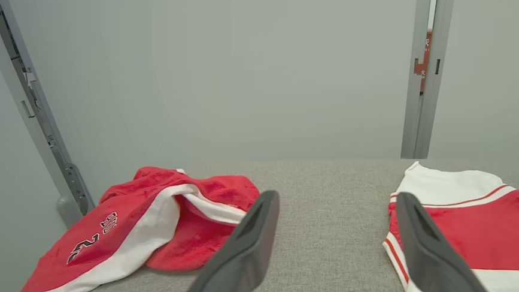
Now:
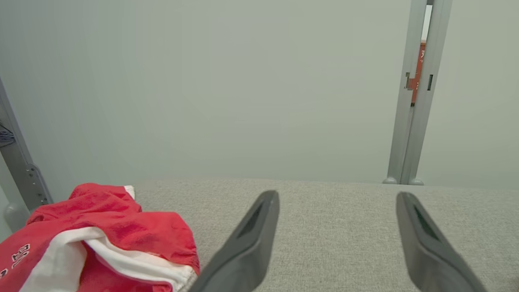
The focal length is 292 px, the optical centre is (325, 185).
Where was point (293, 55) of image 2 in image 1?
[309, 48]
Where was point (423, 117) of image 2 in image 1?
[432, 100]
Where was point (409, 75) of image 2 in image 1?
[418, 61]
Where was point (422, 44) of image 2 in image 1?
[429, 32]
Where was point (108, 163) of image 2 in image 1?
[141, 159]
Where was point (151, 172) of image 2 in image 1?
[181, 165]
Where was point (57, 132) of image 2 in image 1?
[93, 132]
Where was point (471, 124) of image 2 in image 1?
[477, 104]
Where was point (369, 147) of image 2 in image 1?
[382, 131]
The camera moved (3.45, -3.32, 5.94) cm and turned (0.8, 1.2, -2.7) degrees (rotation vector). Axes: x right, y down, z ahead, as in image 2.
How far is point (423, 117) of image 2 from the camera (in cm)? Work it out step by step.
Same point in image 1: (432, 100)
Lens distortion: small
With the camera's turn undone = (432, 100) rotated by (-0.8, -1.2, 2.7) degrees = (428, 110)
Disparity in y = 110 − 117 = -7 px, too small to triangulate
Depth by eye ≈ 69.4 cm
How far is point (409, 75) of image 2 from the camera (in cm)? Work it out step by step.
Same point in image 1: (418, 61)
Lens distortion: small
With the camera's turn undone = (418, 61) rotated by (-0.8, -1.2, 2.7) degrees = (416, 71)
Disparity in x = 416 − 409 = 7 px, too small to triangulate
Depth by eye ≈ 65.2 cm
